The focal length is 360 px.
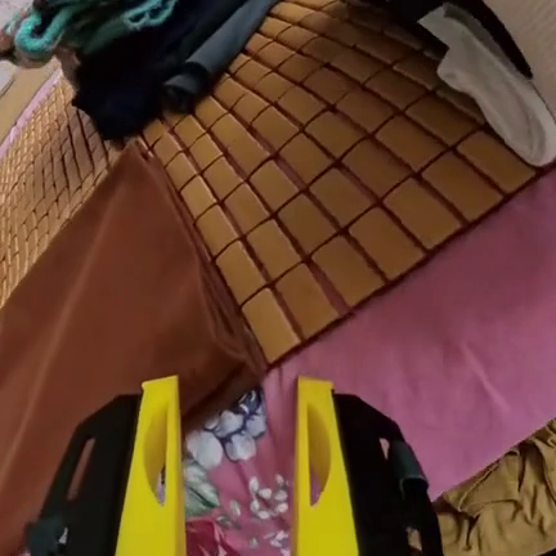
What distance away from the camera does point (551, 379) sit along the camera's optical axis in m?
0.129

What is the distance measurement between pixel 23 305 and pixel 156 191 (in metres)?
0.187

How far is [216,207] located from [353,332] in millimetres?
120

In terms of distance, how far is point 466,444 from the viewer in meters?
0.135

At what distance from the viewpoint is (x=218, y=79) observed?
283 mm

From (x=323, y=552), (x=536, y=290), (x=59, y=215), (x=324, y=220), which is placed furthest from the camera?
(x=59, y=215)

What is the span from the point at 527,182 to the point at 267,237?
132 mm

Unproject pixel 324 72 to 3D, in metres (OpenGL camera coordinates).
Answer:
(0.033, 0.138, -0.227)

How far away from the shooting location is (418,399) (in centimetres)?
13.7

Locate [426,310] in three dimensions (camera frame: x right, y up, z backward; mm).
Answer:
(63, -11, -147)

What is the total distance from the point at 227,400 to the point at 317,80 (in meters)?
0.207

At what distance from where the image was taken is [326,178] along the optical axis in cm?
19.5

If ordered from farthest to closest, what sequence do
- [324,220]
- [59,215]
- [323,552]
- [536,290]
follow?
[59,215] > [324,220] > [536,290] > [323,552]

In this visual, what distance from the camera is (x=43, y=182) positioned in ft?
1.405

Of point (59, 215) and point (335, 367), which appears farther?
point (59, 215)

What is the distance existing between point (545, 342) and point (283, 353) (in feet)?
0.386

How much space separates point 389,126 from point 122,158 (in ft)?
0.716

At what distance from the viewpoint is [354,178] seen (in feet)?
0.612

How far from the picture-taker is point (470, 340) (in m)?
0.136

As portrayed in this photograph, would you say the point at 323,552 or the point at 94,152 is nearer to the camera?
the point at 323,552

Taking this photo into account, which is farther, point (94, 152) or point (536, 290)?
point (94, 152)

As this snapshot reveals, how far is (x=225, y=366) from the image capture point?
17.1 cm

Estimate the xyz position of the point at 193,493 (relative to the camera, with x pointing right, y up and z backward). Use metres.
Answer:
(-0.044, -0.112, -0.163)
